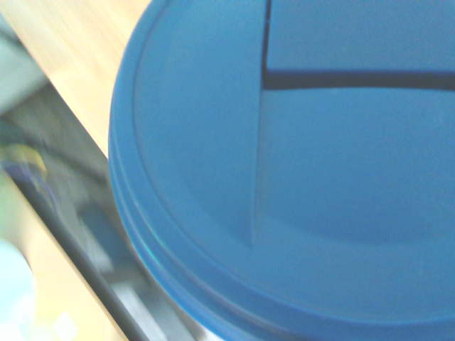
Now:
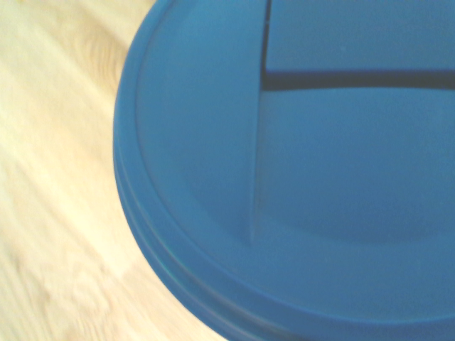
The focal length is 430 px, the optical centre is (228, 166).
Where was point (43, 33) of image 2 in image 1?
out of view
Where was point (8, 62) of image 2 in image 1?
out of view
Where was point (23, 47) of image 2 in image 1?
out of view
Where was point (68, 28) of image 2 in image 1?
out of view
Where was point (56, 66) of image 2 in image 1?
out of view
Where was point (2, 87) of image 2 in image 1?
out of view
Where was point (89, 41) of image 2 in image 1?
out of view
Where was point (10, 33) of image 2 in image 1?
out of view
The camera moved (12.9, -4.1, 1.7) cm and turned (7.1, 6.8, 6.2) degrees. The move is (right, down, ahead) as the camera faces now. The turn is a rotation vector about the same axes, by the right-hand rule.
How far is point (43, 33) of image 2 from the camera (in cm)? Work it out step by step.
In image 1: out of view, so can't triangulate
Estimated depth ≈ 45.3 cm
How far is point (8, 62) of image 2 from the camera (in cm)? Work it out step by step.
In image 1: out of view, so can't triangulate
Estimated depth ≈ 44.4 cm
